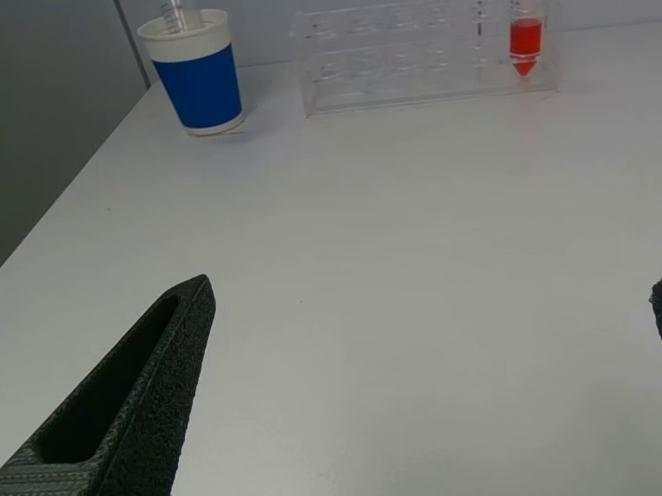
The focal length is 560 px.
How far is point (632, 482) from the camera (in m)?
0.230
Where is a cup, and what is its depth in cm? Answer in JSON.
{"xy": [190, 54], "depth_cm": 47.3}
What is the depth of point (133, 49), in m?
0.691
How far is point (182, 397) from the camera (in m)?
0.103
